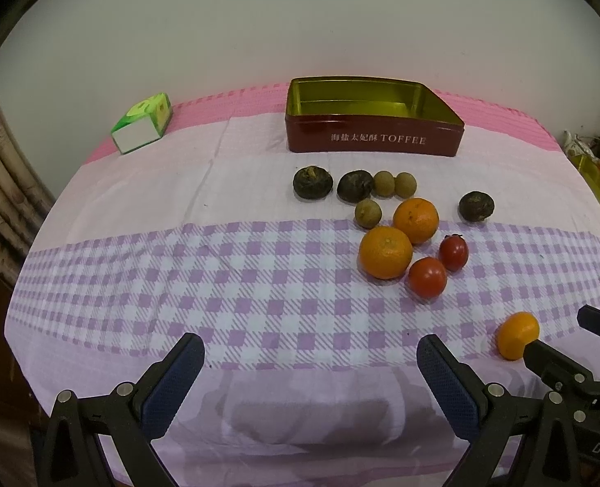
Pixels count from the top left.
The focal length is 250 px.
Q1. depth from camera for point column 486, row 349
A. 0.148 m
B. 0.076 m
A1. A. 0.148 m

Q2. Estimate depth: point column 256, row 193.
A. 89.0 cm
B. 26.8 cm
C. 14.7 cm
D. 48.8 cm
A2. B. 26.8 cm

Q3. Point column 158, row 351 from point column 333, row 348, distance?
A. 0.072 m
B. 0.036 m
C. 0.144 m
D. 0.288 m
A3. C. 0.144 m

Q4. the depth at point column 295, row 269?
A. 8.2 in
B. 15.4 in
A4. A. 8.2 in

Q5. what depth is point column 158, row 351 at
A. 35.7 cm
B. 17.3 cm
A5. B. 17.3 cm

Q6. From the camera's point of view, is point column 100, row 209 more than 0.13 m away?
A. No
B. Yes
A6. B. Yes

